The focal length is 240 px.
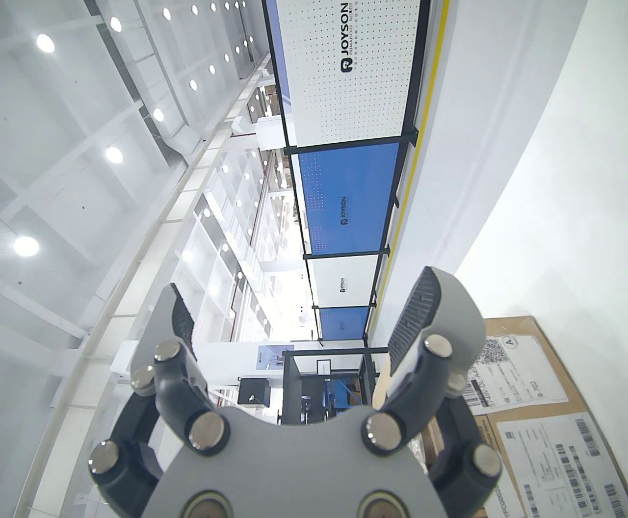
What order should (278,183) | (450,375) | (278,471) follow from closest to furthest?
(278,471) → (450,375) → (278,183)

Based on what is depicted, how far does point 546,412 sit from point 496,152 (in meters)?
1.306

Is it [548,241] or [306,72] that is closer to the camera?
[548,241]

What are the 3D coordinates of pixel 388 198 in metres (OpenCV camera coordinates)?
(0.832, -0.649, 2.376)

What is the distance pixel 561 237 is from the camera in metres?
0.220

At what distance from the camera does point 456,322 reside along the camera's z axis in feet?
0.252

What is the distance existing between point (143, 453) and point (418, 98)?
2451mm

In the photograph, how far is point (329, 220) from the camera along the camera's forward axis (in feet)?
8.564

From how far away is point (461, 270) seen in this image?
16.43 inches

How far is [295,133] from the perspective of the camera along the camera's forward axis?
200.7 cm

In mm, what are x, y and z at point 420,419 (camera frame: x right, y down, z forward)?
(30, 41, 61)

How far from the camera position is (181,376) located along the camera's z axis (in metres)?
0.072

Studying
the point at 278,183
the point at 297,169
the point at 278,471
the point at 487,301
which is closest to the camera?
the point at 278,471

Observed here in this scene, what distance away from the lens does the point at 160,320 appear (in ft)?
0.307

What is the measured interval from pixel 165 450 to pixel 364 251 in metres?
4.539

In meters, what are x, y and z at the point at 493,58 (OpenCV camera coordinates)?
(0.886, -0.974, 0.987)

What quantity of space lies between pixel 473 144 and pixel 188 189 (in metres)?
5.019

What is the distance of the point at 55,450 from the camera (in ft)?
7.687

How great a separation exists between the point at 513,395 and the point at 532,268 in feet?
0.475

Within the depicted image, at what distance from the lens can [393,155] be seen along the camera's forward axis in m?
2.077

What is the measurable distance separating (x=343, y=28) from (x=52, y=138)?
3748 millimetres

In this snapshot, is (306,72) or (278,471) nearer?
(278,471)
